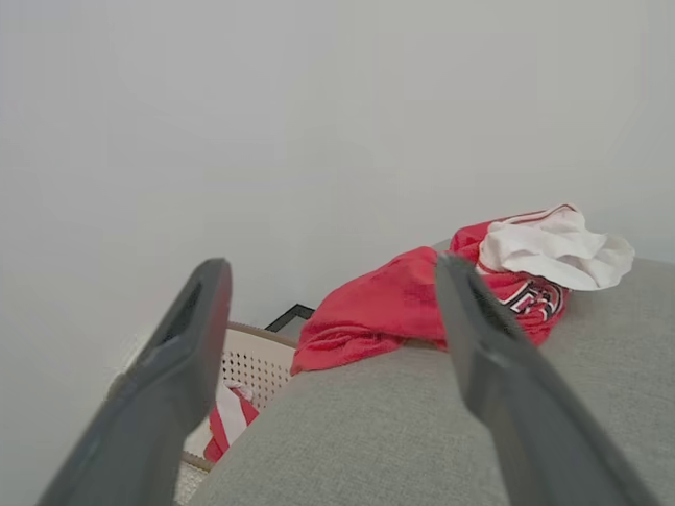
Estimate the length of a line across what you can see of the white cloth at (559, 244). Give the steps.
Actual size: about 11.5 cm
Endpoints: (488, 229), (632, 261)
Size in pixels = sqrt((632 - 488)^2 + (261 - 229)^2) = 148 px
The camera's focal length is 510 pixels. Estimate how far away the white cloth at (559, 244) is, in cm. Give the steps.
Depth = focal length * actual size / size in pixels = 510 * 11.5 / 148 = 39.6 cm
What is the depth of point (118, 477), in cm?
6.0
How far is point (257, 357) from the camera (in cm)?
84.5
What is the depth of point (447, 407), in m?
0.347
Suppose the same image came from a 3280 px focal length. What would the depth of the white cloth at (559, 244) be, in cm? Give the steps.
Depth = focal length * actual size / size in pixels = 3280 * 11.5 / 148 = 254.9 cm
